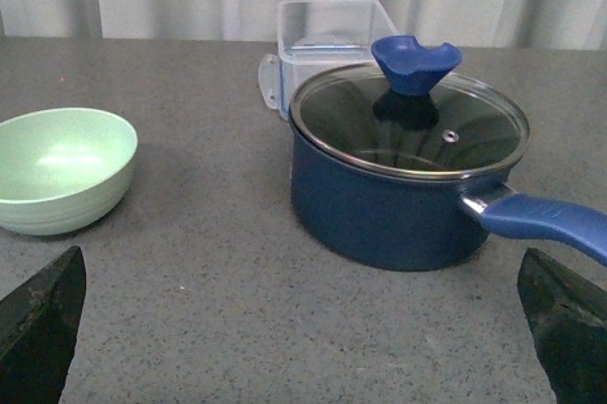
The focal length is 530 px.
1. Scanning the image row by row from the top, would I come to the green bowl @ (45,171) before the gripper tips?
Yes.
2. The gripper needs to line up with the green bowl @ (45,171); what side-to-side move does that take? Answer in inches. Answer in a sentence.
Taken left-right from the claw, the green bowl is located 7.3 inches left.
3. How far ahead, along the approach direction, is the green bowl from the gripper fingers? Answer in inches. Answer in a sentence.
The remaining forward travel before the fingers are even with the green bowl is 12.1 inches.
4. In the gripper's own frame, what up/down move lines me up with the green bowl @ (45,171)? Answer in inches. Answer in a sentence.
In gripper coordinates, the vertical correction needed to align with the green bowl @ (45,171) is 7.1 inches down.
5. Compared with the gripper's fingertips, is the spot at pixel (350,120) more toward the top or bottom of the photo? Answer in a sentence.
The spot at pixel (350,120) is nearer the top of the photo than the gripper's fingertips.
